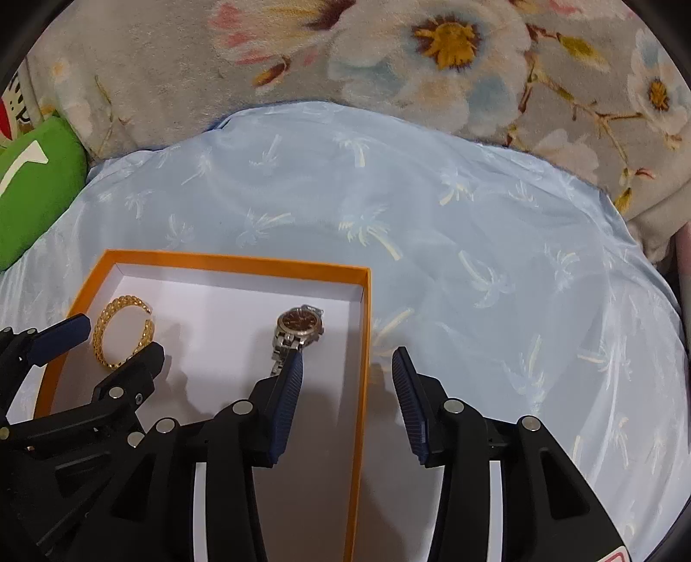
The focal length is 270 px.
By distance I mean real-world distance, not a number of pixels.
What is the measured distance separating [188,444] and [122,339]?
134mm

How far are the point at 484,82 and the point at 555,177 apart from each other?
16.1 cm

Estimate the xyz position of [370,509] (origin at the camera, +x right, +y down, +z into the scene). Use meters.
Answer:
(0.011, 0.106, 0.097)

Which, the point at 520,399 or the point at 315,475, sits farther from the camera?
the point at 520,399

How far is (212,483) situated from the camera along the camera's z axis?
0.151ft

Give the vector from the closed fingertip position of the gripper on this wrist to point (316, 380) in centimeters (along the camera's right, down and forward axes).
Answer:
(-1.8, 1.2, 0.9)

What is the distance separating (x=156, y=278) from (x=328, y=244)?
138mm

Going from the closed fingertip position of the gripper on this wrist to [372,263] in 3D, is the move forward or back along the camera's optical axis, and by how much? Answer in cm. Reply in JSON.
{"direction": "forward", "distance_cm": 6.1}

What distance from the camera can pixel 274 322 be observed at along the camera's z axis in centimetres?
15.7

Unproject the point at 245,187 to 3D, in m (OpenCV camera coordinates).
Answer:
(-0.095, -0.097, 0.225)

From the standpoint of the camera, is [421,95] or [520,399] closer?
[520,399]

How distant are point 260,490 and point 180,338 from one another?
0.105m

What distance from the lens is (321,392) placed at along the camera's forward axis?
0.135 metres

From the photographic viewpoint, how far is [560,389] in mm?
130

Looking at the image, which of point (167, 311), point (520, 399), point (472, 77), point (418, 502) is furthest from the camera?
point (472, 77)

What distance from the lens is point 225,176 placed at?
232mm

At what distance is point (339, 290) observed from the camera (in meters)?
0.166

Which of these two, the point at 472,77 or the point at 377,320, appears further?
the point at 472,77

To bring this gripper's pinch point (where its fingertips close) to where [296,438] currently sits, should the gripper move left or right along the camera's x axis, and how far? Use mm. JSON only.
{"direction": "left", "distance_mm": 27}

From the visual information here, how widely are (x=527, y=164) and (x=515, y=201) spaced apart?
4.02 inches

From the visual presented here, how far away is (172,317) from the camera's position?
0.505 ft

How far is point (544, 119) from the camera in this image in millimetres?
206

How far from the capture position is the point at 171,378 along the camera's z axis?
0.130 metres

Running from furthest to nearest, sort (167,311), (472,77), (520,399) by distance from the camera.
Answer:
(472,77) → (167,311) → (520,399)

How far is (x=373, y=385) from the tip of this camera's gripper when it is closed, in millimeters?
23

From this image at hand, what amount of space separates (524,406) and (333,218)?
194 mm

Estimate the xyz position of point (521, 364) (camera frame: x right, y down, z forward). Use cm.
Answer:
(11.5, 4.8, 14.5)
